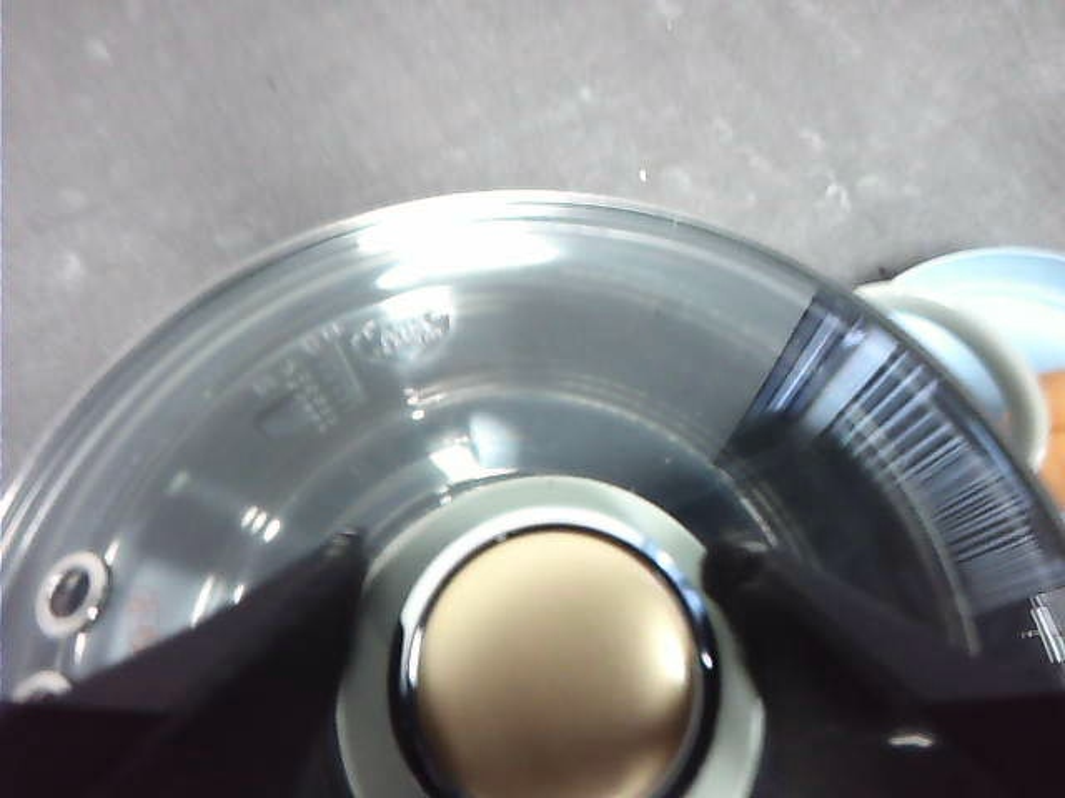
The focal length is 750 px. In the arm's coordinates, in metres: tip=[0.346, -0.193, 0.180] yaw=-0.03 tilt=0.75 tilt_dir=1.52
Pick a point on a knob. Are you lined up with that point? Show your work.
Knob: pixel (553, 667)
Spot straight below the gripper: (544, 552)
Error right in the image ≈ 0.002 m
Error up in the image ≈ -0.020 m
Image right, in the arm's axes = (cos(yaw), sin(yaw)) = (cos(-0.03), sin(-0.03)) = (1.000, -0.030)
Image up, in the arm's axes = (-sin(yaw), cos(yaw)) = (0.030, 1.000)
Move = error right × image right + error up × image up = 0.002 × (1.000, -0.030) + (-0.020) × (0.030, 1.000) = (0.001, -0.020) m
Target = tip + move = (0.346, -0.193) + (0.001, -0.020) = (0.347, -0.213) m
Length of the move = √(0.001² + (-0.020)²) = 0.02002 m
Lined up (within 0.02 m)? 0.02002 ≥ 0.02, so no
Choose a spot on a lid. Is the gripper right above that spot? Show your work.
Lid: pixel (501, 383)
Spot straight below the gripper: (544, 552)
Error right in the image ≈ -0.011 m
Error up in the image ≈ 0.066 m
Image right, in the arm's axes = (cos(yaw), sin(yaw)) = (cos(-0.03), sin(-0.03)) = (1.000, -0.030)
Image up, in the arm's axes = (-sin(yaw), cos(yaw)) = (0.030, 1.000)
Move = error right × image right + error up × image up = -0.011 × (1.000, -0.030) + 0.066 × (0.030, 1.000) = (-0.009, 0.066) m
Target = tip + move = (0.346, -0.193) + (-0.009, 0.066) = (0.337, -0.127) m
Length of the move = √((-0.009)² + 0.066²) = 0.067 m
Lined up (within 0.02 m)? 0.067 ≥ 0.02, so no
